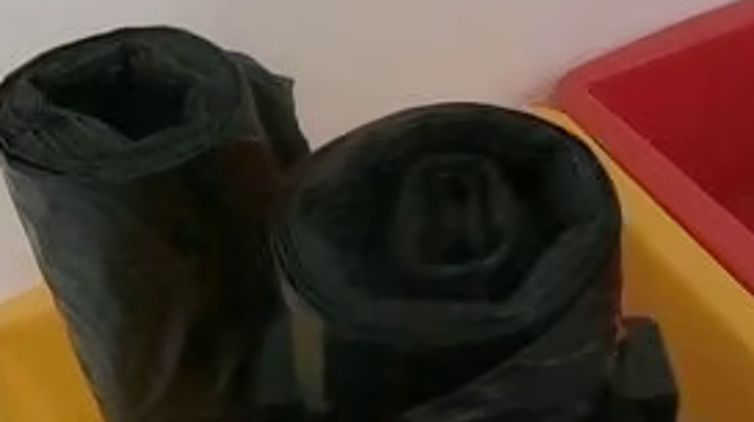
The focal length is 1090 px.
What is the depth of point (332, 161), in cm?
15.1
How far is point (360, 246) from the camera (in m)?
0.146
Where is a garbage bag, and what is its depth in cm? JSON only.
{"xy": [147, 144], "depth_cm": 16.5}
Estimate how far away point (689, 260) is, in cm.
25.9
